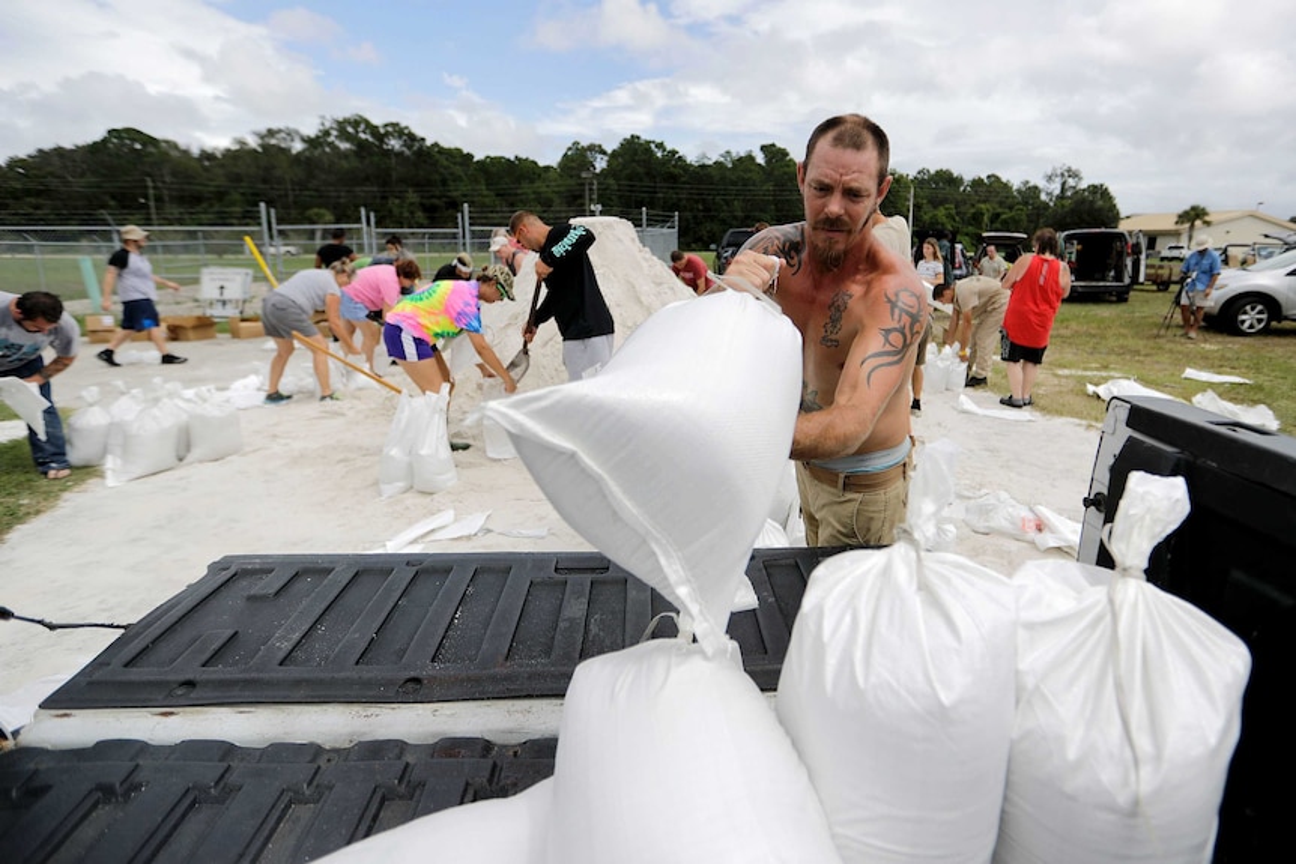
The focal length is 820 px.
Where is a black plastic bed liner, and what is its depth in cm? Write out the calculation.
Position in the image: (409, 627)
Opposite edges: (42, 705), (800, 597)
Apparent span = √((800 − 42)² + (705 − 597)²) = 766 px
True span ≈ 137.1 cm
Distance = focal length × true span ÷ apparent span = 820 × 137.1 ÷ 766 = 146.8 cm
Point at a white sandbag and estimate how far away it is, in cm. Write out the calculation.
Position in the image: (690, 442)
Opposite edges: (630, 571), (726, 292)
Apparent span = √((726 − 630)² + (571 − 292)²) = 295 px
True span ≈ 36.0 cm
Distance = focal length × true span ÷ apparent span = 820 × 36.0 ÷ 295 = 100.1 cm
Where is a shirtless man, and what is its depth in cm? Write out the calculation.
Position in the image: (845, 337)
Opposite edges: (833, 117), (860, 544)
Apparent span = √((860 − 833)² + (544 − 117)²) = 428 px
True span ≈ 83.1 cm
Distance = focal length × true span ÷ apparent span = 820 × 83.1 ÷ 428 = 159.2 cm
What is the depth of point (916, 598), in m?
0.962
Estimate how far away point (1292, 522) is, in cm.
99.6
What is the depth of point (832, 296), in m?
1.639
